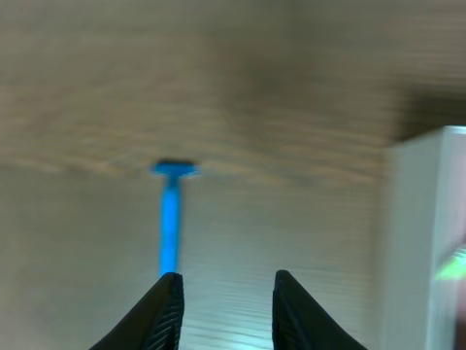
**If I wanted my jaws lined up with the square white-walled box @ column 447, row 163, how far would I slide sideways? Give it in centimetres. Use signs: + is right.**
+14.9

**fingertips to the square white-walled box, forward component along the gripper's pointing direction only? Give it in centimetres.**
11.6

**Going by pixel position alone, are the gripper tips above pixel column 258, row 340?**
yes

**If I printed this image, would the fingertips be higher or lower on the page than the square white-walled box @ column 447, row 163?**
lower

